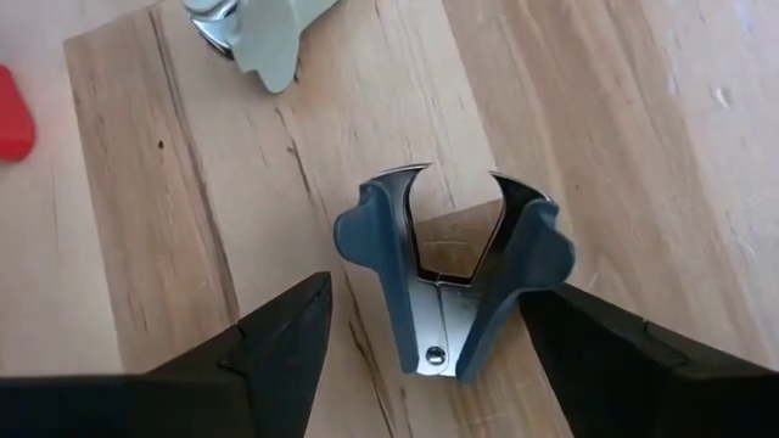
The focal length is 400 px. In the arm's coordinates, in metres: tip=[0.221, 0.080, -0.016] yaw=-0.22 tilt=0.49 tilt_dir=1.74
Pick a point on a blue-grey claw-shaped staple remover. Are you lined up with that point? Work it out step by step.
Blue-grey claw-shaped staple remover: pixel (450, 309)
Spot straight below the gripper: (435, 286)
Offset right in the image ≈ 0.004 m
Offset up in the image ≈ -0.005 m
Image right, in the arm's axes = (cos(yaw), sin(yaw)) = (cos(-0.22), sin(-0.22)) = (0.976, -0.218)
Image up, in the arm's axes = (-sin(yaw), cos(yaw)) = (0.218, 0.976)
Move = offset right * image right + offset up * image up = 0.004 * (0.976, -0.218) + (-0.005) * (0.218, 0.976) = (0.003, -0.006) m
New position = tip + move = (0.221, 0.080) + (0.003, -0.006) = (0.224, 0.074) m
Distance to move = sqrt(0.003^2 + (-0.006)^2) = 0.007 m
Lined up (within 0.02 m)? 0.007 < 0.02, so yes
